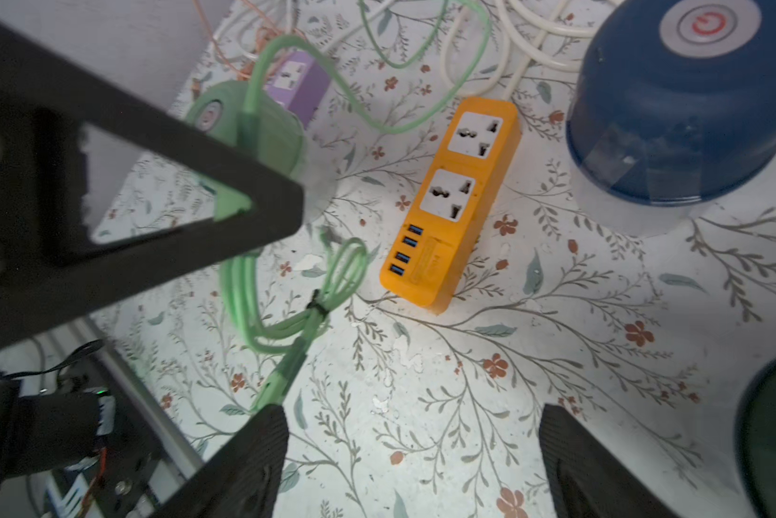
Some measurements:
[request] Were the purple power strip at column 297, row 80 dragged directly toward the gripper, would it drift left or right in this view?
[reply] Right
[request] Gripper yanks the purple power strip at column 297, row 80 sideways, camera view: which way does it go, right or left?
[reply] Right
